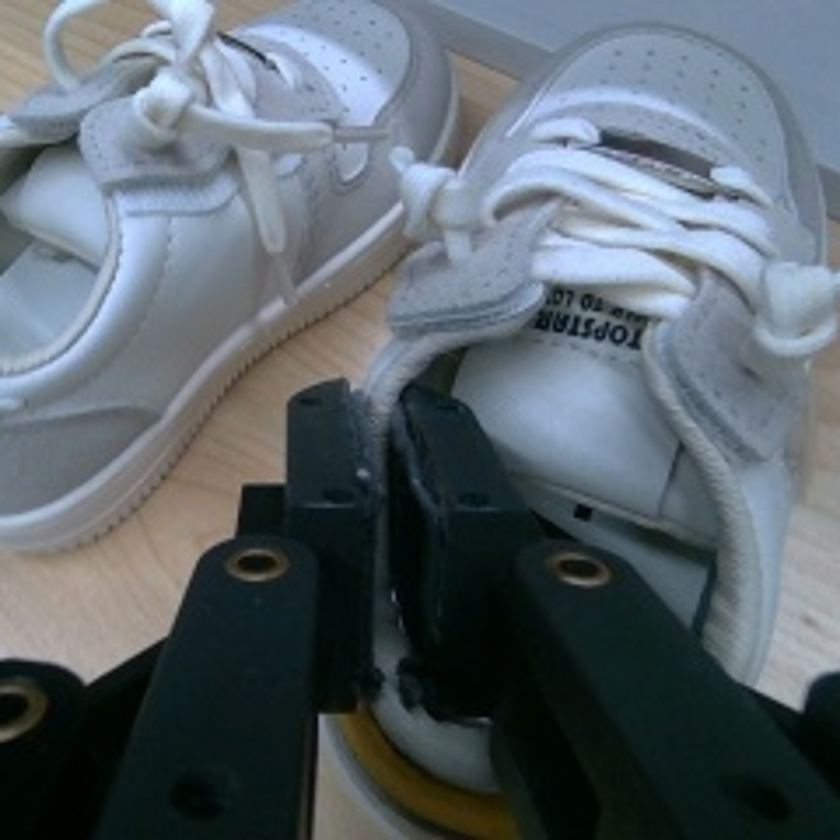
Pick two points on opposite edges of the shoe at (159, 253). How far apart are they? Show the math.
Real span ≈ 6.6 cm
Endpoints: (20, 105), (256, 355)
Span in the image = √((256 − 20)² + (355 − 105)²) = 344 px
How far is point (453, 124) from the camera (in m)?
0.18
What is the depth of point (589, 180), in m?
0.10
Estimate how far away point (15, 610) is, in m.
0.17
